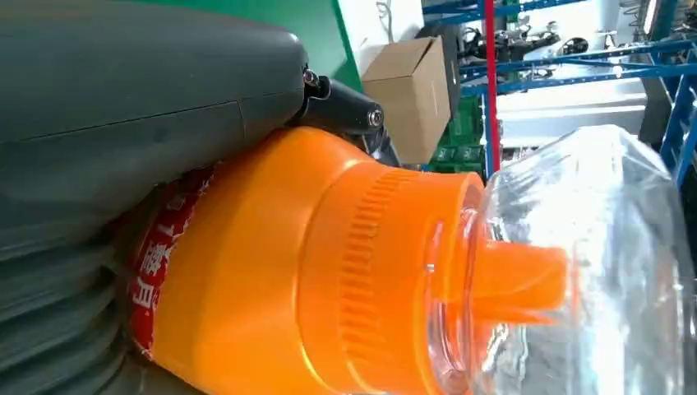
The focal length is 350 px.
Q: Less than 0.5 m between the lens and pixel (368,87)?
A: no
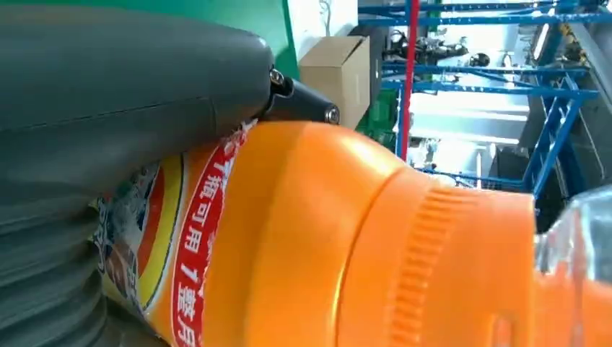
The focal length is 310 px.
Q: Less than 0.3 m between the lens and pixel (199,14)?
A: no
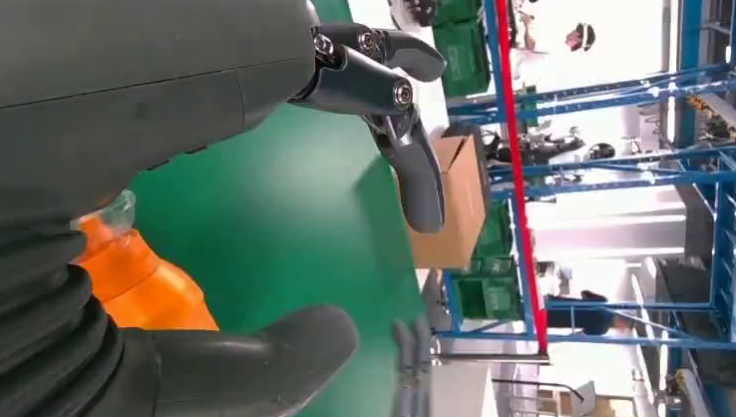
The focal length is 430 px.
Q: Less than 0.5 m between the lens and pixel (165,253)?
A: yes
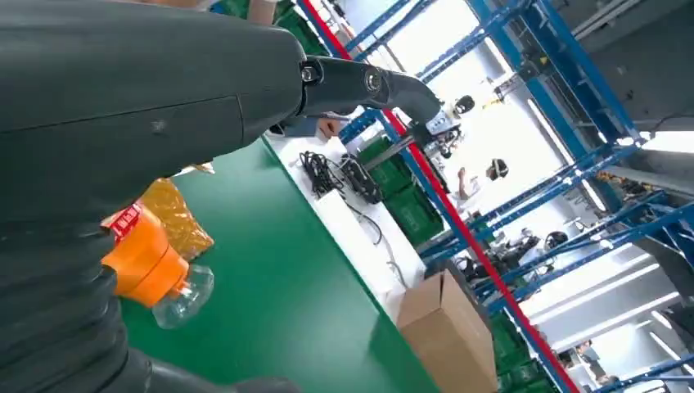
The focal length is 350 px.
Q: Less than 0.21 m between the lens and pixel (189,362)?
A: no
